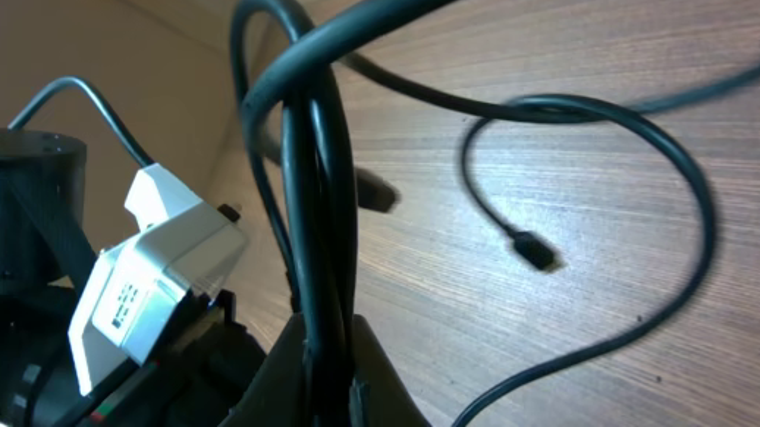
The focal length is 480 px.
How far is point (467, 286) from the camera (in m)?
0.405
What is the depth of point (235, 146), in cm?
85.9
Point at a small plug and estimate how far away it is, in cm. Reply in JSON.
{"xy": [530, 245], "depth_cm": 37.4}
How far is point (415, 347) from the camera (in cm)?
42.5
